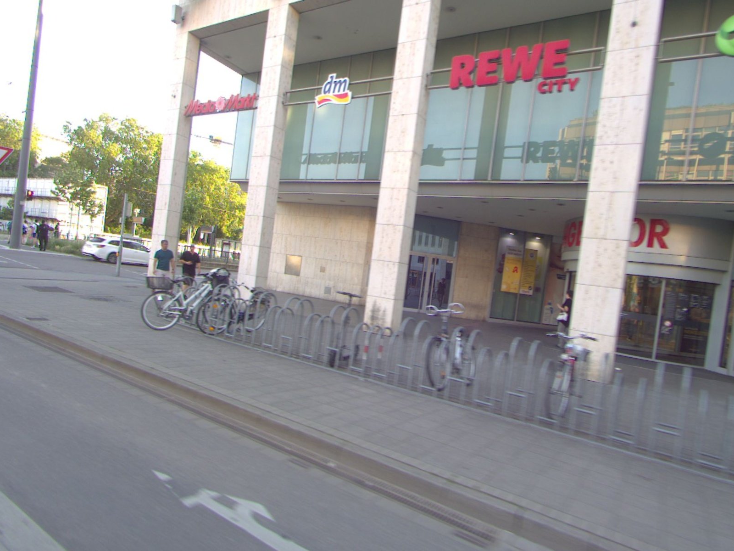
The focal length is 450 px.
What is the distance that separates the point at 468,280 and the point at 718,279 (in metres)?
9.42

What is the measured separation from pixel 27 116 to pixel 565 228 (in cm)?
2841

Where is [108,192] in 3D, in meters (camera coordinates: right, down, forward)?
(-44.02, -13.58, 79.98)

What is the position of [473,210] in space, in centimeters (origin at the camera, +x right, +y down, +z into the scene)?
(391, -231, 1655)

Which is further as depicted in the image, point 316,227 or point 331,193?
point 316,227

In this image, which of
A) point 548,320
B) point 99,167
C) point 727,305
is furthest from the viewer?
point 99,167

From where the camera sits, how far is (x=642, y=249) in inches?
509

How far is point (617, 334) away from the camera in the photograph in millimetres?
8631

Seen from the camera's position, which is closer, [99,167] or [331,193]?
[331,193]

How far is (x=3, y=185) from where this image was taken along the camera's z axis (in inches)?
3036

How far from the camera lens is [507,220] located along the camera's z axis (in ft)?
58.2

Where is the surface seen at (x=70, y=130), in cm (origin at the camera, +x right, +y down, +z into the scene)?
(-5144, -2416, 8199)

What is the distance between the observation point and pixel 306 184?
18.2m

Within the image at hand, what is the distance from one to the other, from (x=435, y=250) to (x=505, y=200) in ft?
20.5

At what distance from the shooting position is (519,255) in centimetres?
2036

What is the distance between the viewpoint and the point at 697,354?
15.5m

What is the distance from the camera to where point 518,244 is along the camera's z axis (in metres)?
23.1

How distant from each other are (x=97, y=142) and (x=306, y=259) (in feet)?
232

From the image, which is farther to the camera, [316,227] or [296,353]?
[316,227]

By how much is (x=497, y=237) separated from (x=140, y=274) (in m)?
18.0

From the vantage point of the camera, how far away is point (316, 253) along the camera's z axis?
68.9 ft

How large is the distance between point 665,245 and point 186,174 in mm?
16801

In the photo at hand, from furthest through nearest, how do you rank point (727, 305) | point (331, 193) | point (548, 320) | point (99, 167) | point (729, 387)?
1. point (99, 167)
2. point (548, 320)
3. point (331, 193)
4. point (727, 305)
5. point (729, 387)
